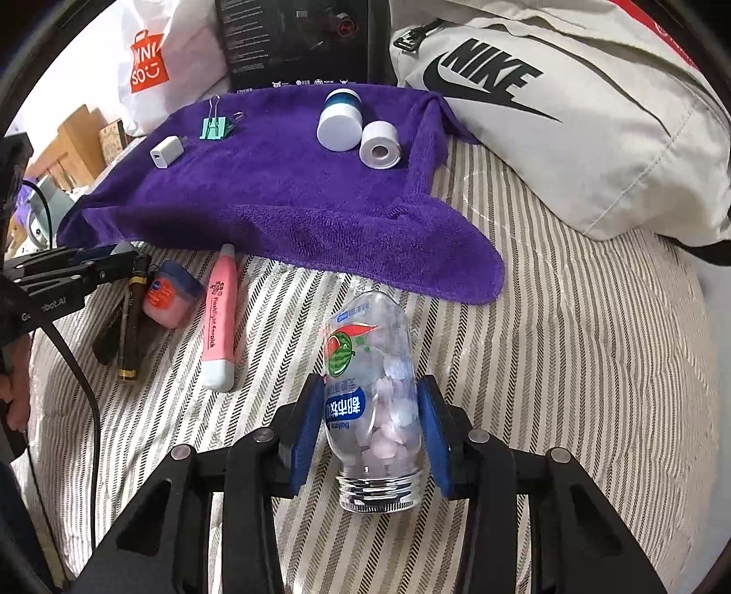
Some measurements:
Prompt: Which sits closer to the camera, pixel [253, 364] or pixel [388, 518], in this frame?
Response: pixel [388, 518]

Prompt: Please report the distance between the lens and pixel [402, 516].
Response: about 9.8 centimeters

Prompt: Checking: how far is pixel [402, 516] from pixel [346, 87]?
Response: about 33.8 centimeters

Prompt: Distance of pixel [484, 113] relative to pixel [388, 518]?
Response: about 27.7 centimeters

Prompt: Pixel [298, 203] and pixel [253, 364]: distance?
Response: about 10.9 centimeters

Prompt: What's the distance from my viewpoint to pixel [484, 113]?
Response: about 17.5 centimeters

